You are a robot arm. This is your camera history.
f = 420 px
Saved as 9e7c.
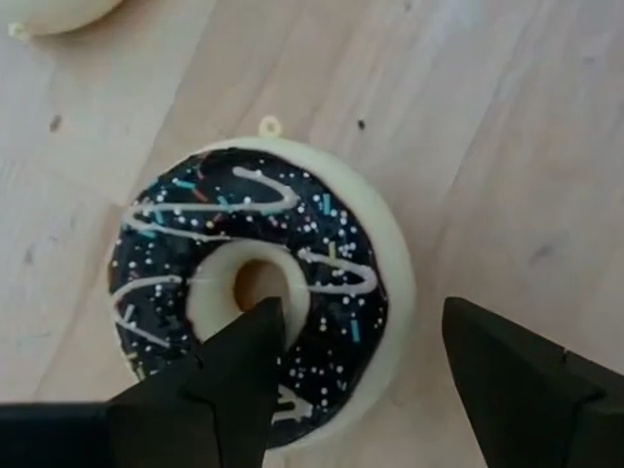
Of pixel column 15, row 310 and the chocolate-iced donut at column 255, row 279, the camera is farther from pixel column 15, row 310.
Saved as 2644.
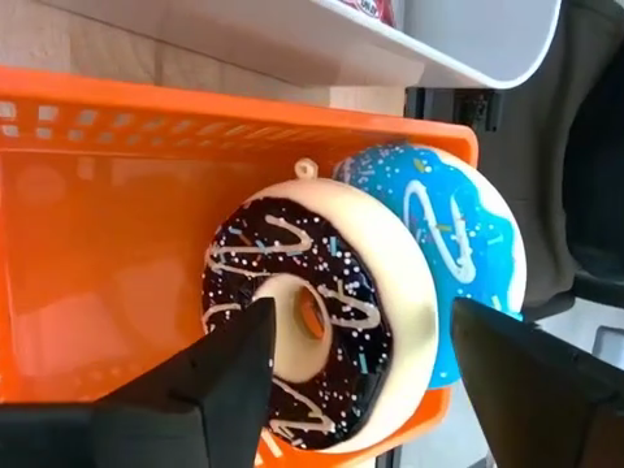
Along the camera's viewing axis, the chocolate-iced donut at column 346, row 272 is 0.104 m out.
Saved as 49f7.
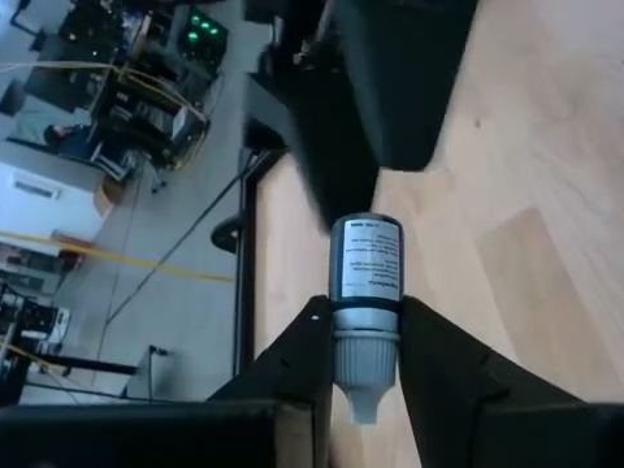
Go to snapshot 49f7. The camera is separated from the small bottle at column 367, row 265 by 0.097 m.
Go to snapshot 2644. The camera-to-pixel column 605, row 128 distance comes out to 0.472 m.
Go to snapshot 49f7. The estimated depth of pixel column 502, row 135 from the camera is 0.309 m.
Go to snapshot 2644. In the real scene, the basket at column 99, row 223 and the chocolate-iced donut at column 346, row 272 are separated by 0.082 m, point to point.
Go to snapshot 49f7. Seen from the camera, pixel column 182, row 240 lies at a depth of 3.590 m.
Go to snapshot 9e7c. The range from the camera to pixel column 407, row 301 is 0.104 m.
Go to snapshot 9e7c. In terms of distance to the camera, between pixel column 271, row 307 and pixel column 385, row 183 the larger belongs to pixel column 385, row 183.
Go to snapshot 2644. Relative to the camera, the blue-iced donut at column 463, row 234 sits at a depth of 0.112 m.
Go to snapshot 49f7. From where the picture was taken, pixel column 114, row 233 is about 5.035 m away.
